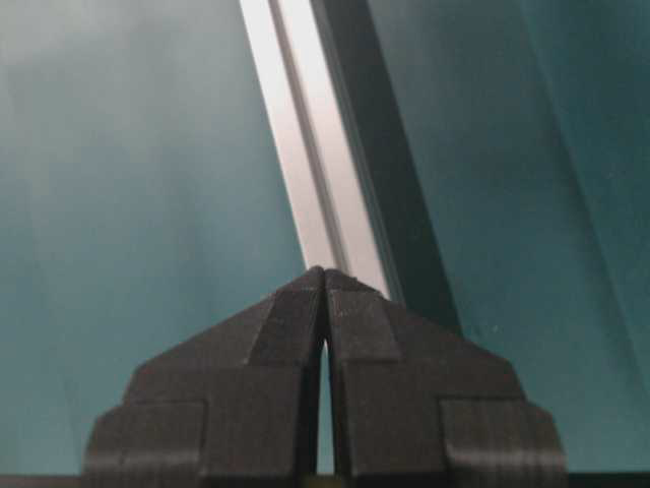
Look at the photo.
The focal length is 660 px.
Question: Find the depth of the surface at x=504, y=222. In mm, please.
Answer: Maybe 287 millimeters.

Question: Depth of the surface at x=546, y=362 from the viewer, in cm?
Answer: Roughly 27.8 centimeters from the viewpoint.

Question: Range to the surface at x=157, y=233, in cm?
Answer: The surface at x=157, y=233 sits about 33.1 centimeters away.

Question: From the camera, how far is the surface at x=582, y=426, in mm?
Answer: 275 millimeters, roughly.

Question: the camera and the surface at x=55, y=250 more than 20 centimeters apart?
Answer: Yes

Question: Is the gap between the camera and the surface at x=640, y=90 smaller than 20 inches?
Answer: Yes

